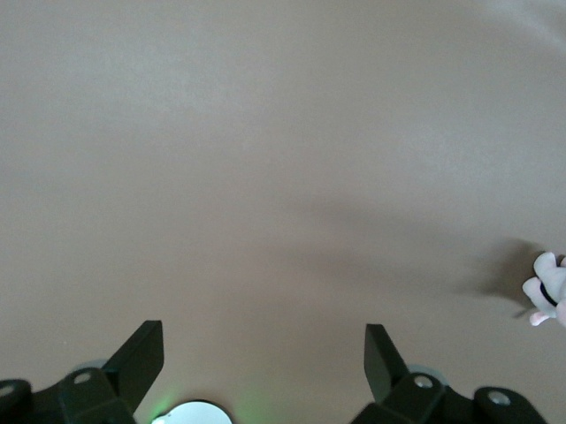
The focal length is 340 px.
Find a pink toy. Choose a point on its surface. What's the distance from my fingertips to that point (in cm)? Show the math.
Where the fingertips would meet: at (264, 345), depth ≈ 16.4 cm
Pink toy: at (545, 289), depth ≈ 59.5 cm
Ahead = object depth − fingertip depth = 59.5 − 16.4 = 43.1 cm
Right of the fingertips ≈ 46.6 cm
Down from the fingertips ≈ 6.7 cm
Total distance = √(ahead² + right² + down²) = √(43.1² + 46.6² + 6.7²) = 63.8 cm
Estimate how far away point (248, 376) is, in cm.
67.6
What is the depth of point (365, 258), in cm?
62.8
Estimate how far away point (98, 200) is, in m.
0.59
